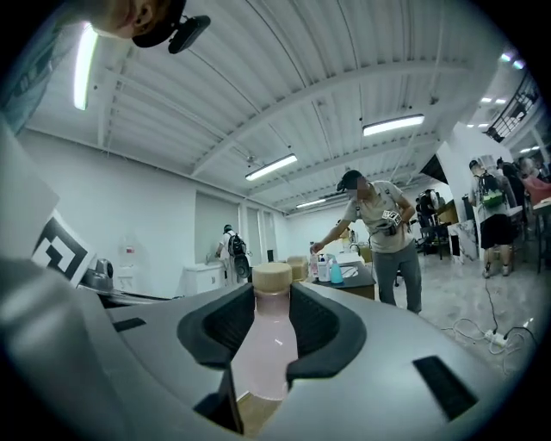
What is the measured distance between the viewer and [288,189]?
4289 mm

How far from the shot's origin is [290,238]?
547.4 centimetres

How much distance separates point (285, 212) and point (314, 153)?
3.319 metres

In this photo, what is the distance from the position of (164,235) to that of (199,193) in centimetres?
136.2

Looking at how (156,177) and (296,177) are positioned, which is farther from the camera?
(296,177)

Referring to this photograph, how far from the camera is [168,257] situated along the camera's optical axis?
6.517 ft

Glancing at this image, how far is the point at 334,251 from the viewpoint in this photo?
4.615 meters

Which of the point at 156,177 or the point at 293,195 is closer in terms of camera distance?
the point at 156,177

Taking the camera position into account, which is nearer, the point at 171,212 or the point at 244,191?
the point at 171,212

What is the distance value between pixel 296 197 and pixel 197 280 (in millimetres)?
4185

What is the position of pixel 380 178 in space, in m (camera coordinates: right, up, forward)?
(3.548, 1.250, 3.479)

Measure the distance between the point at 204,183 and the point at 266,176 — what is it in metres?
1.629

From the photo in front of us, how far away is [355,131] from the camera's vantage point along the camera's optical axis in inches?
78.17

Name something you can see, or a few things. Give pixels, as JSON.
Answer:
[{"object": "capped pink bottle", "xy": [265, 353]}]

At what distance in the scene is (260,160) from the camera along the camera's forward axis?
2392mm

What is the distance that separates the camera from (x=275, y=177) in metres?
3.533

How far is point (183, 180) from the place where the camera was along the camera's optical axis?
8.423 feet

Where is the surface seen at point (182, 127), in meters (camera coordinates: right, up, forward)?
(-1.451, 1.407, 1.562)
